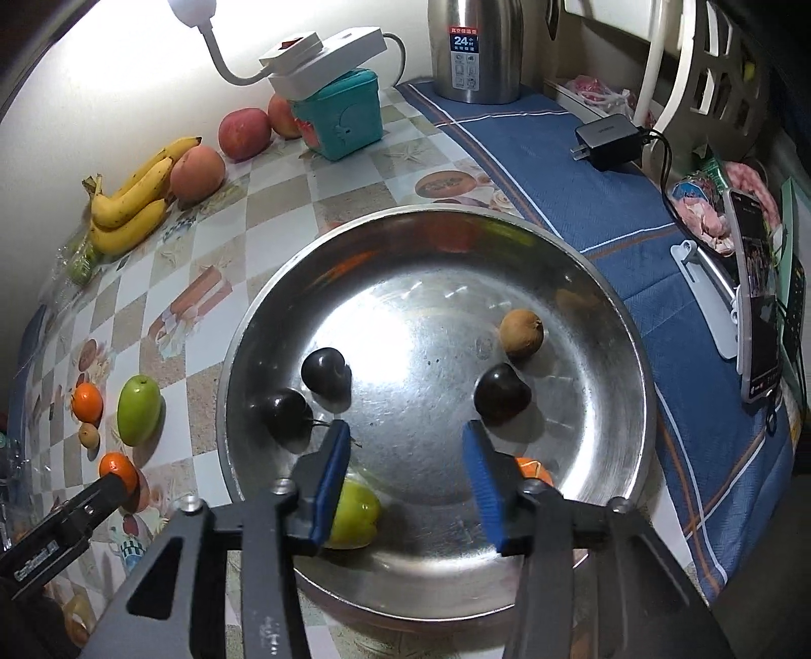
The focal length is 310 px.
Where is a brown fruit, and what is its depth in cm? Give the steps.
Position in the image: (522, 328)
Edges: (521, 308), (521, 359)
Span in the image = 359 - 308 = 51 px
Real span ≈ 2.7 cm
Depth = focal length × real span / span in the image = 310 × 2.7 / 51 = 16.4 cm
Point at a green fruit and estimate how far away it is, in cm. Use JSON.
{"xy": [353, 527], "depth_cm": 11.9}
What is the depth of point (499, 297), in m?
0.189
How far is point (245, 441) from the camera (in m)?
0.149
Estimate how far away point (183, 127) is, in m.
0.277
